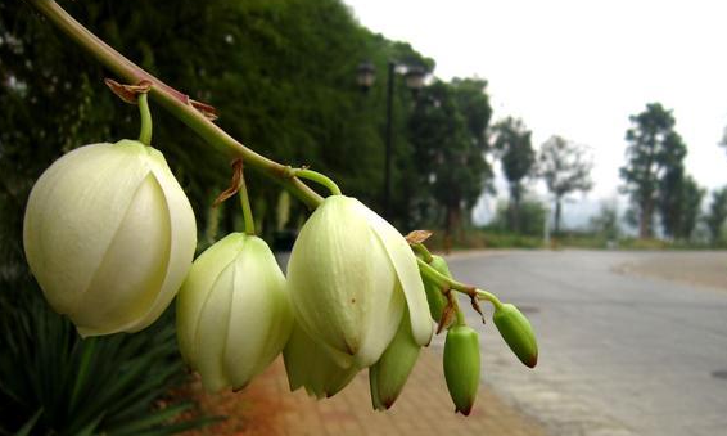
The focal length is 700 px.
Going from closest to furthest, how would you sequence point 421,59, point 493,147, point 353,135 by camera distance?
point 353,135 < point 421,59 < point 493,147

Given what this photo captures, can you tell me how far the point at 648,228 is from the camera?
58.9 m

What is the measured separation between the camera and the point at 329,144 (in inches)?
624

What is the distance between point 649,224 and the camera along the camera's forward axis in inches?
2338

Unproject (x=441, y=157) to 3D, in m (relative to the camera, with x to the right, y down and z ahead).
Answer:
(3.43, -2.66, 30.58)

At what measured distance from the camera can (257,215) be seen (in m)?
7.09

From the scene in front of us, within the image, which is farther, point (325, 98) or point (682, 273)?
point (682, 273)

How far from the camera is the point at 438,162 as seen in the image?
3074 centimetres

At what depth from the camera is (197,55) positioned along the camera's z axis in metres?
3.24

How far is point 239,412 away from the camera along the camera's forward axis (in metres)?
5.19

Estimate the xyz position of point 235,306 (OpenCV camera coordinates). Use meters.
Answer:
(-0.09, 0.06, 0.49)

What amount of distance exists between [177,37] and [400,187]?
25.6 metres

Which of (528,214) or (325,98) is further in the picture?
(528,214)

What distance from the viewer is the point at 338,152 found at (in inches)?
674

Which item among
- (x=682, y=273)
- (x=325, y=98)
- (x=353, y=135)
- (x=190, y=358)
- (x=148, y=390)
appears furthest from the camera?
(x=682, y=273)

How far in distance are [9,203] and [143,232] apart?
3.53 meters

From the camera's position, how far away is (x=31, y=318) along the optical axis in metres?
4.23

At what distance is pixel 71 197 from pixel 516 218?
2145 inches

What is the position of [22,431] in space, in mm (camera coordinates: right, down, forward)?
(-1198, 750, 2479)

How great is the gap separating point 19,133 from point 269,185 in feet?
6.35

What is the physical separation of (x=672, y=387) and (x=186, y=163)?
5.49 metres

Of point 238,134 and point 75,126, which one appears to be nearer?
point 75,126

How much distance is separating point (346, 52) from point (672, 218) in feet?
172
